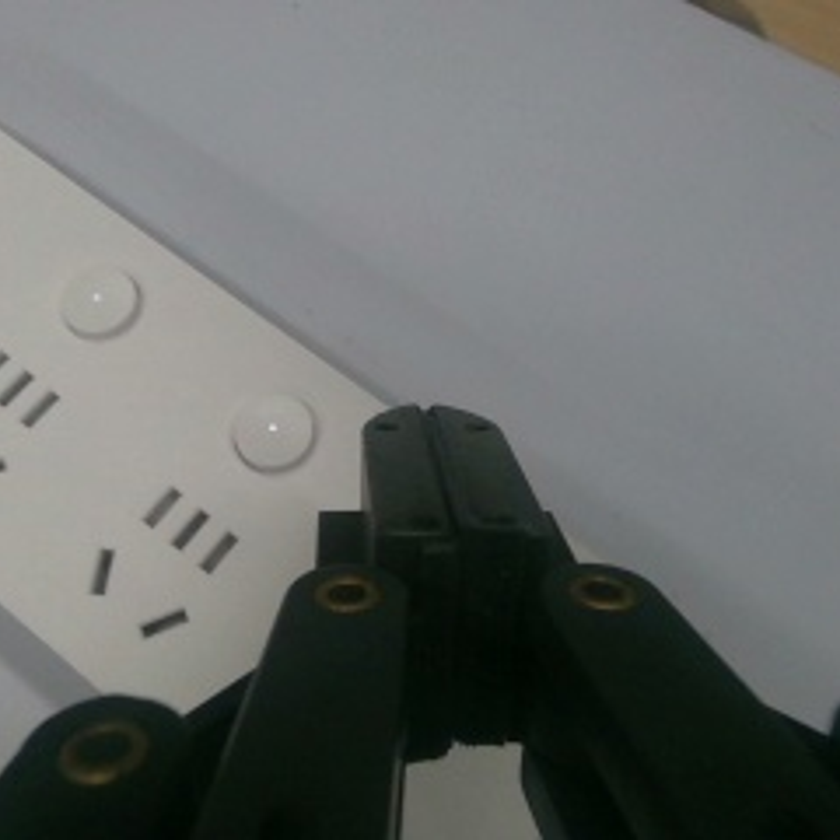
The span of the round white button at [274, 432] from edge to edge is 0.014 m.
The power strip has a depth from the camera of 0.133 m.
